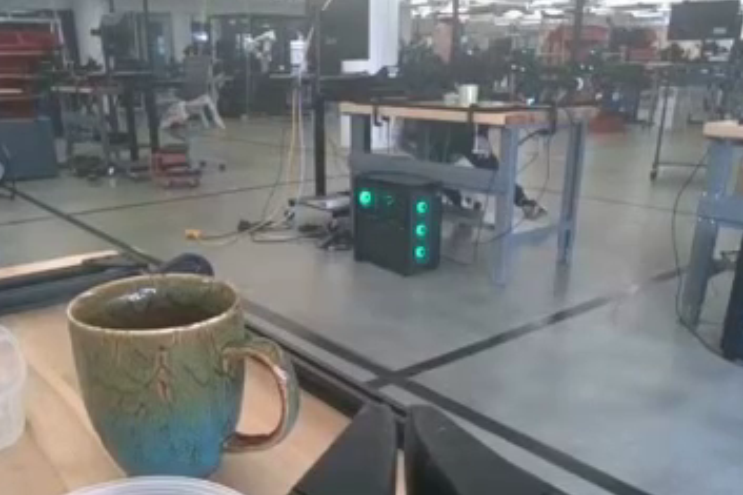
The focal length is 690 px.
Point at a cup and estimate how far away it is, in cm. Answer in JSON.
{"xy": [161, 342], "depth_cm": 36.1}
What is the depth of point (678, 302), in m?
3.33
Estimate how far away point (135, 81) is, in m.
4.83
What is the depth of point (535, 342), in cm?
289.6
